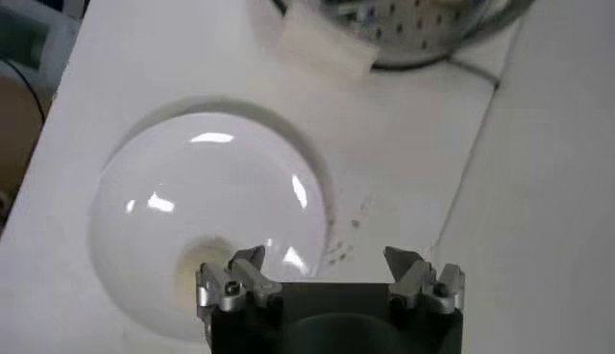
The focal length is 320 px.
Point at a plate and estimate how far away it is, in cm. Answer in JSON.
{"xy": [172, 182], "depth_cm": 42.9}
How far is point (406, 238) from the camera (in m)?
0.513
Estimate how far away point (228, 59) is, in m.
0.437
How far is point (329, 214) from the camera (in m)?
0.484
